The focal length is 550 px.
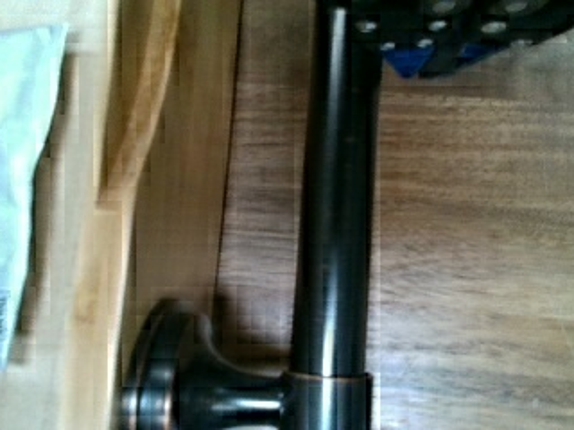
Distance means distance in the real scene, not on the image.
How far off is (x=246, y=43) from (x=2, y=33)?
9.3 centimetres

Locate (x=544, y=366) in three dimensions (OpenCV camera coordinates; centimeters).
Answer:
(9.8, 5.8, 20.8)

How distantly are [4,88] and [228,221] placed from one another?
0.314ft

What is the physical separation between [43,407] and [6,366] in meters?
0.021

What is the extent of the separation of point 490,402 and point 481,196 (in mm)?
79

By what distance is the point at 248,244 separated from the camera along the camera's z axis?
0.227m

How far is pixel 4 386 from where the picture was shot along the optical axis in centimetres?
21.2

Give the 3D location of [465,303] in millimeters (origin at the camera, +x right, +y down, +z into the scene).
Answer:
(70, 35, 214)

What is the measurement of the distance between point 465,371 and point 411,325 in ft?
0.086

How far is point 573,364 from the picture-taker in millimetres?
206

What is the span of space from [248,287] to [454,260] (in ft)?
0.272

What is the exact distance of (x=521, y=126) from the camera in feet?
0.725

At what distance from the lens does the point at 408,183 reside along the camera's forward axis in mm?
223

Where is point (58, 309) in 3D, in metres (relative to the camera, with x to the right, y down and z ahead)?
(-0.085, 0.035, 0.212)

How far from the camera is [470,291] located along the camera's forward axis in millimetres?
214

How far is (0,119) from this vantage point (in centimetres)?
20.5

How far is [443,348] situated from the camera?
21.3 cm

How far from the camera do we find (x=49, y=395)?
0.688 feet
